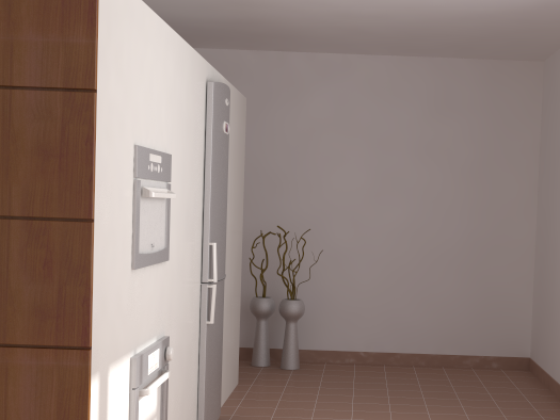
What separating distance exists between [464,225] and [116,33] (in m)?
4.83

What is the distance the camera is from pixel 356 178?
7.63 metres

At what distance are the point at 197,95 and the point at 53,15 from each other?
5.85 feet

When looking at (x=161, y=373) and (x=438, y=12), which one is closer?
(x=161, y=373)

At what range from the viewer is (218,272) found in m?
5.17

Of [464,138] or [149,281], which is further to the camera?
[464,138]

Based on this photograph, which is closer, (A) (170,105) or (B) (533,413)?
(A) (170,105)

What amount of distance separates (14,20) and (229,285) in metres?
3.30

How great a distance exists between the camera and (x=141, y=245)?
3.62 metres

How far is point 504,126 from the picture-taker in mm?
7531

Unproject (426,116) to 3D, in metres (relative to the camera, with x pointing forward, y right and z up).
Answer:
(7.59, 1.18, 0.75)

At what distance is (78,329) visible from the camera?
3011 millimetres

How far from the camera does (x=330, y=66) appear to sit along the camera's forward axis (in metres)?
7.65

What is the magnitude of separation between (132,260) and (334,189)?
4265mm

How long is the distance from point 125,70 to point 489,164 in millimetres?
4733

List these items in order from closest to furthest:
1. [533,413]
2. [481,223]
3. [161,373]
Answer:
[161,373] → [533,413] → [481,223]

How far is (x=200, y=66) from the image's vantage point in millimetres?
4811

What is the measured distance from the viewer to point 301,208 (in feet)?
25.2

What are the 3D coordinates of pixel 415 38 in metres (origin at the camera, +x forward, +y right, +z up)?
(6.81, 0.98, 1.23)

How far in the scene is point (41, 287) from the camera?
3.02m

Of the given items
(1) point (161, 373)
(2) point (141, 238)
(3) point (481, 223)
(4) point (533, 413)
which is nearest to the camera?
(2) point (141, 238)

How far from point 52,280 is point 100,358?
31 centimetres

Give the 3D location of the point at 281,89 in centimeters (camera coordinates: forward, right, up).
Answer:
(769, 1, 97)
